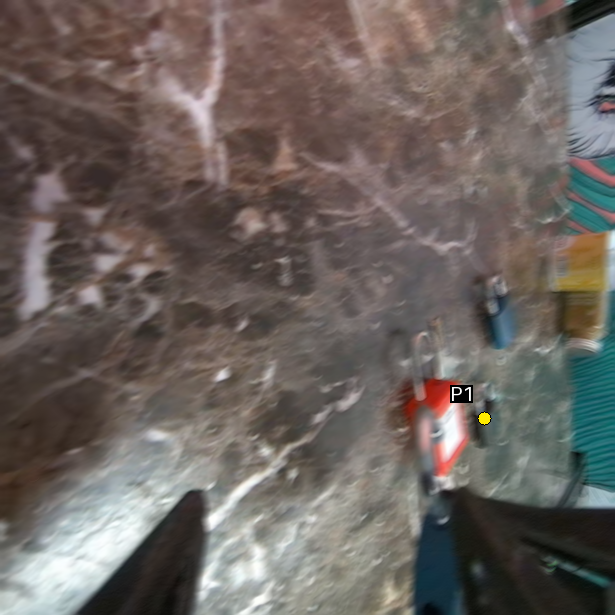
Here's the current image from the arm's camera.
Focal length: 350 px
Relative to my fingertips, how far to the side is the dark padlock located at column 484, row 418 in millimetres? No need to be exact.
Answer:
right 138 millimetres
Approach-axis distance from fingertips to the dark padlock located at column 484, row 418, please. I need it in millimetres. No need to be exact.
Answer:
165 millimetres
